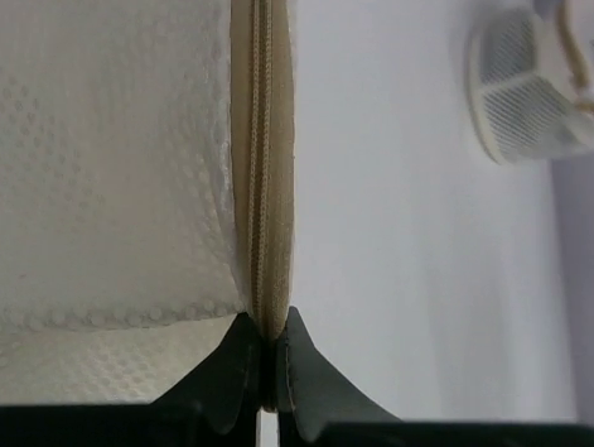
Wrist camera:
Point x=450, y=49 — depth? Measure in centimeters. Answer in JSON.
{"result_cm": 48.3}
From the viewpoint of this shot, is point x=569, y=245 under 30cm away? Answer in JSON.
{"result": false}
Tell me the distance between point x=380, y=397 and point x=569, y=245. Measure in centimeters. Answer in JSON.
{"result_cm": 46.5}
